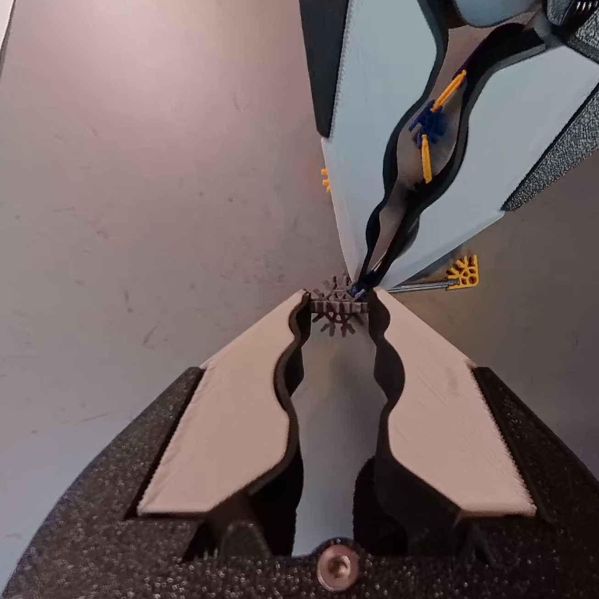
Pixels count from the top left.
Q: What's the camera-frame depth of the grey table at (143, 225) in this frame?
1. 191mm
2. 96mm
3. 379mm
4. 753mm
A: 1
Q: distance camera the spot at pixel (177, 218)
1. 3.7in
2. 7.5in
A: 2
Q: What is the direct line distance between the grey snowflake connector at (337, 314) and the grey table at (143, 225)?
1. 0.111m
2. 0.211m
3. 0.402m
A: 1
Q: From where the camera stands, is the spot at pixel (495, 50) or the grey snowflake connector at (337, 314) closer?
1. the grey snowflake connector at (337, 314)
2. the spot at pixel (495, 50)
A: 2
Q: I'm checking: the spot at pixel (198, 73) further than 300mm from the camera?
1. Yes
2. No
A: 2
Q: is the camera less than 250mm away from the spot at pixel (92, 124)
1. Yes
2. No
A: 1
